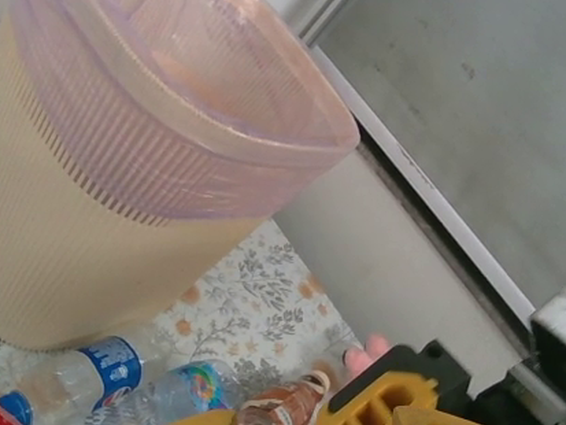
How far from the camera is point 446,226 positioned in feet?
2.752

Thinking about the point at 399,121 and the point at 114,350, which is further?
the point at 399,121

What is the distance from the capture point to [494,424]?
0.191 meters

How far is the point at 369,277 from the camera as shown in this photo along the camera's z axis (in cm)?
95.0

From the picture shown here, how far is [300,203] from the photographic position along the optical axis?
101.4 cm

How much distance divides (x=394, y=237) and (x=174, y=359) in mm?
473

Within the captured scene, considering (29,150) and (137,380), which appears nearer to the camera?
(29,150)

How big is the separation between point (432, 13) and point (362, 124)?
201mm

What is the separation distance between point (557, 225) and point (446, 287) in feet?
0.661

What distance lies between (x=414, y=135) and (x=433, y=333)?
1.087 feet

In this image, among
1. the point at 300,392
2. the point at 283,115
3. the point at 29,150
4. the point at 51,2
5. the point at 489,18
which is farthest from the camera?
the point at 489,18

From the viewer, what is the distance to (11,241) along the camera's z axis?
0.416 metres

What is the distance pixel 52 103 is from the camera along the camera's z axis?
0.355 metres

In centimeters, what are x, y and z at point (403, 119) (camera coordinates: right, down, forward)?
(19.4, -14.8, 86.7)

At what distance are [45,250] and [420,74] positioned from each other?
25.18 inches

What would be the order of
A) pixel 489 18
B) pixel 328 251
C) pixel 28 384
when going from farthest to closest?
pixel 328 251 → pixel 489 18 → pixel 28 384

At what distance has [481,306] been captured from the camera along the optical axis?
2.752ft

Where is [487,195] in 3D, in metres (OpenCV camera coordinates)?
(0.308, -0.026, 0.803)

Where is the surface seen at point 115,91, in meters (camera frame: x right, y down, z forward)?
(-0.096, -0.070, 0.318)

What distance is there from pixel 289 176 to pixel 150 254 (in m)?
0.121

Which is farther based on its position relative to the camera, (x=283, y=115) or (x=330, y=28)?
(x=330, y=28)

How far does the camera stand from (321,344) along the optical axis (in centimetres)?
75.0

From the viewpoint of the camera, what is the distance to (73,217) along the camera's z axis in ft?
1.230
